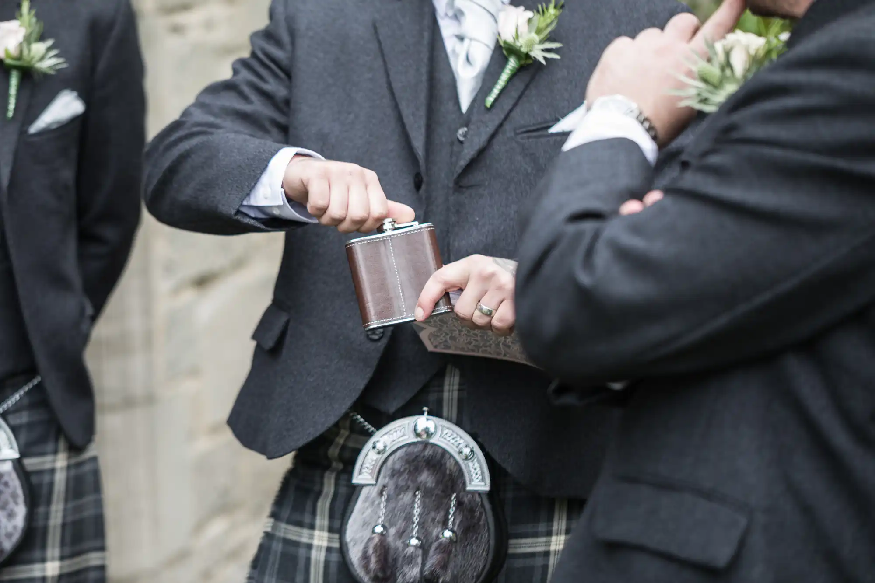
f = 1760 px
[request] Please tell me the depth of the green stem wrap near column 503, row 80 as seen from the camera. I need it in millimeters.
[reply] That's 1781 millimeters.
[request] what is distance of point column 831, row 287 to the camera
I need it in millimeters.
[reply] I'd say 1351 millimeters.
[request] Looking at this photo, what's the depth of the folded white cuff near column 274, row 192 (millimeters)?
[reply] Close to 1738 millimeters.
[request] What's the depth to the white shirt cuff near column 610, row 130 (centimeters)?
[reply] 146.0 centimeters or so.
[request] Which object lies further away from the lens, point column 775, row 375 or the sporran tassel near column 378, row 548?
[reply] The sporran tassel near column 378, row 548 is the more distant one.
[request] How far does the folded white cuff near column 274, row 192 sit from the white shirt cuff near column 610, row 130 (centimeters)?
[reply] Roughly 41.4 centimeters in a straight line.
